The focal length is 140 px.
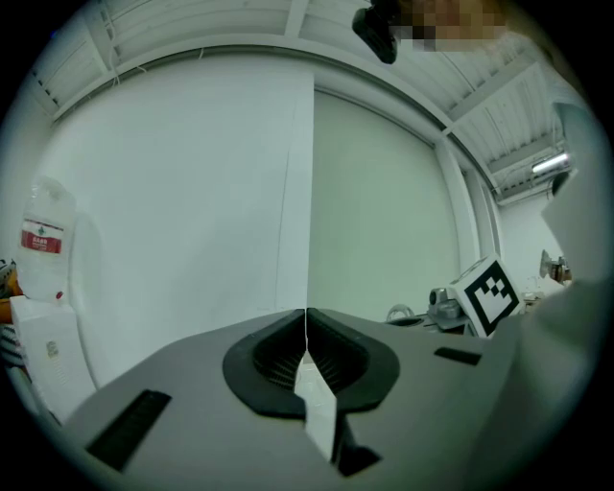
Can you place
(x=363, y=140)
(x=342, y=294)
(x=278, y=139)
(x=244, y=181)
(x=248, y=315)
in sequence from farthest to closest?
(x=363, y=140), (x=342, y=294), (x=278, y=139), (x=244, y=181), (x=248, y=315)

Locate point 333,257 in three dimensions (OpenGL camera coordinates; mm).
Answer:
(112, -60, -602)

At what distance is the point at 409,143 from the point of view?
1.000 metres

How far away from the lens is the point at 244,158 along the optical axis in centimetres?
43.4

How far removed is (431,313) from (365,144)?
1017 mm

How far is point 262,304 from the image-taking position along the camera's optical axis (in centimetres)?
37.8

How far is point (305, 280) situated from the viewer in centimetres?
42.0

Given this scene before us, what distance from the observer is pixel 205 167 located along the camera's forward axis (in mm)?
394

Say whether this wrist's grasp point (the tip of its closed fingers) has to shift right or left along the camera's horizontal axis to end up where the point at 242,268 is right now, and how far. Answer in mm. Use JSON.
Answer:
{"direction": "left", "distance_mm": 188}

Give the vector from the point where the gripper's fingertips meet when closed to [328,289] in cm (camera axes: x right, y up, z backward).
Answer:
(8.1, -13.5, -46.3)

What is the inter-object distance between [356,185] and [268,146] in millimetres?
473

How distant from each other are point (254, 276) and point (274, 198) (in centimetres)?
24.6

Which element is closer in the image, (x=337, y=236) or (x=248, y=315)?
(x=248, y=315)

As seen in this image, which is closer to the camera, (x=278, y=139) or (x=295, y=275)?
(x=295, y=275)

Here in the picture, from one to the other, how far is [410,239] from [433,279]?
1.143ft

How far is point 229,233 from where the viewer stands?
386mm

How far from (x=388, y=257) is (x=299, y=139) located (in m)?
0.681

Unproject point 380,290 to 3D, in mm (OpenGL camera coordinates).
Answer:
(354, -226, -635)

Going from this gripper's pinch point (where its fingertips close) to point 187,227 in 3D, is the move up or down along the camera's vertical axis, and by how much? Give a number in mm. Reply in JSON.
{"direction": "up", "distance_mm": 99}

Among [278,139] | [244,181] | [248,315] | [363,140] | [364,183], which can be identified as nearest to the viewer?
[248,315]

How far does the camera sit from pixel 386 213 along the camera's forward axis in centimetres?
72.8

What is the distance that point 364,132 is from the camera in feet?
2.728

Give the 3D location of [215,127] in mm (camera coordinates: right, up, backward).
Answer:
(-363, 462, -424)

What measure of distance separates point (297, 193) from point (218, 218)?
260 mm

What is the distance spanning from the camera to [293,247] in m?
0.427

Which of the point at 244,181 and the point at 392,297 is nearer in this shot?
the point at 244,181

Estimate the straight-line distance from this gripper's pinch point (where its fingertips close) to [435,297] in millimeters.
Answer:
159
